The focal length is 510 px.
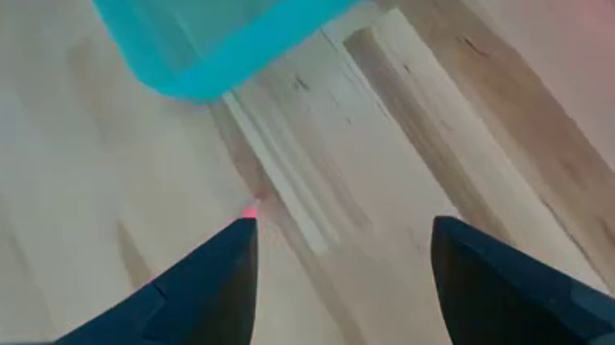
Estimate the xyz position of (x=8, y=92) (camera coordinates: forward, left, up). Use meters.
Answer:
(0.381, 0.227, 0.061)

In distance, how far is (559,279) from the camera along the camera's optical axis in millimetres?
77

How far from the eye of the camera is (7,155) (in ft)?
1.222

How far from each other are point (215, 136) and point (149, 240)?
8.2 centimetres

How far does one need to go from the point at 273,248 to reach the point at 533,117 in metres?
0.181

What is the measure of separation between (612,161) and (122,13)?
0.341 metres

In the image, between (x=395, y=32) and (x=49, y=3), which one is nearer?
(x=395, y=32)

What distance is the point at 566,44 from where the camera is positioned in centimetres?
31.6

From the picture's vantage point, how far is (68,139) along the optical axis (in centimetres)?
36.6

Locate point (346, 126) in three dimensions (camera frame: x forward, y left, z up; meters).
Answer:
(0.332, -0.025, 0.030)

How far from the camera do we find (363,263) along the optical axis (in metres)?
0.317

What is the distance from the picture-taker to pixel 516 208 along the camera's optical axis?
30.6cm

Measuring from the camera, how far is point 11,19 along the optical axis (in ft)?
1.285

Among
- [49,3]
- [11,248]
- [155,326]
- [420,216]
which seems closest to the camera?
[155,326]

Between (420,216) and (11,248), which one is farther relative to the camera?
(11,248)

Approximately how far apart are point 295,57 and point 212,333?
0.292m

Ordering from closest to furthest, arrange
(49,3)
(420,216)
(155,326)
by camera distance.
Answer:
1. (155,326)
2. (420,216)
3. (49,3)

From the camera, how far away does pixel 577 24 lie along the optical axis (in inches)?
12.46

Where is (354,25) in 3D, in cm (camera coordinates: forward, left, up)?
(34.2, -3.2, 9.9)

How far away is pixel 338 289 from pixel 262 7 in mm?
199

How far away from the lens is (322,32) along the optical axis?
0.345 metres

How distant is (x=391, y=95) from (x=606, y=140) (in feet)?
0.426

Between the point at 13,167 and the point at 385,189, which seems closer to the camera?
the point at 385,189
